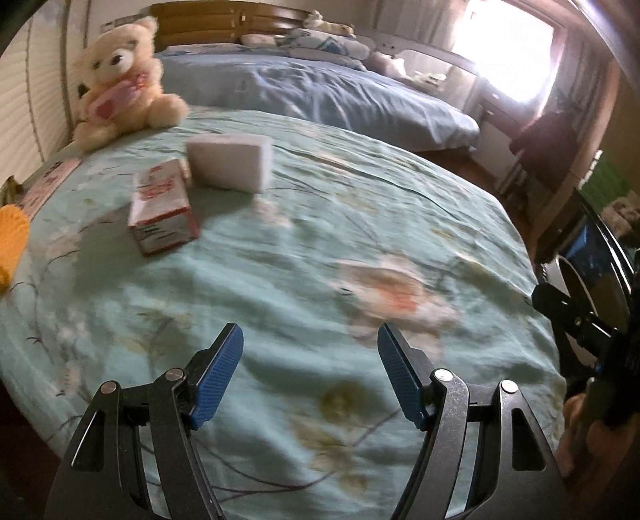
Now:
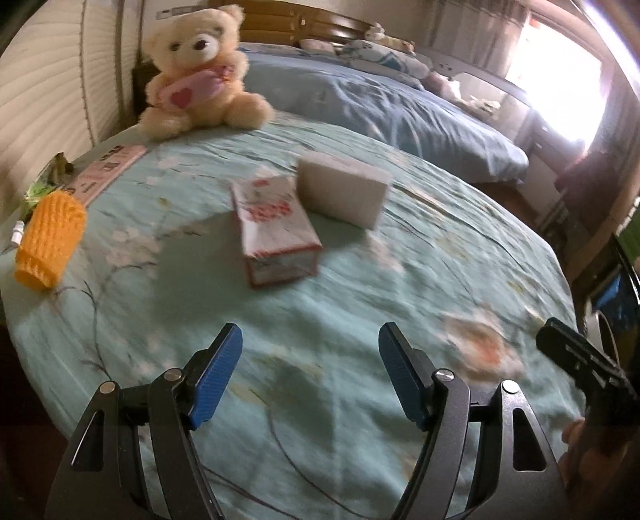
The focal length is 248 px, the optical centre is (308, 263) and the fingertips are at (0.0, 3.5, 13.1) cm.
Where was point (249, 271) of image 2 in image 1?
[137, 240]
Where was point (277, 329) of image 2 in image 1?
[159, 287]
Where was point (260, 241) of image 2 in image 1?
[143, 214]
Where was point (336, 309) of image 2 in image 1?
[213, 265]
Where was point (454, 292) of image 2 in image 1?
[353, 240]
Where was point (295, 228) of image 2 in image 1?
[173, 198]
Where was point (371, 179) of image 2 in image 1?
[243, 144]
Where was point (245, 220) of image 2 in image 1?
[136, 200]
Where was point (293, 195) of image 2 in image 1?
[178, 173]
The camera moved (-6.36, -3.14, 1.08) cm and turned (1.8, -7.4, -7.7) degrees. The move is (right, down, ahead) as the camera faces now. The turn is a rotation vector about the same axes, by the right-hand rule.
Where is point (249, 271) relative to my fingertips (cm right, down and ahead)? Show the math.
Match in image 1: (137, 240)
Lens distortion: too large to triangulate
Depth by eye ≈ 14.9 cm
Right of the camera = (x - centre x) · depth / focal length = (249 - 308) · 14.9 / 248 = -3.5 cm
Down from the camera = (y - centre y) · depth / focal length = (271 - 263) · 14.9 / 248 = 0.5 cm
Offset = (right, down, depth) - fingertips = (-3.5, 0.5, 14.9) - (0.0, 3.5, 13.1) = (-3.5, -3.0, 1.8) cm
Between the fingers? no
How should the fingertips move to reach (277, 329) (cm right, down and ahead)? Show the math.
Match in image 1: (159, 287)
Lens distortion: too large to triangulate
Depth by eye ≈ 14.6 cm
Right of the camera = (x - centre x) · depth / focal length = (277 - 308) · 14.6 / 248 = -1.8 cm
Down from the camera = (y - centre y) · depth / focal length = (329 - 263) · 14.6 / 248 = 3.9 cm
Offset = (right, down, depth) - fingertips = (-1.8, 3.9, 14.6) - (0.0, 3.5, 13.1) = (-1.8, 0.4, 1.5) cm
Between the fingers? maybe
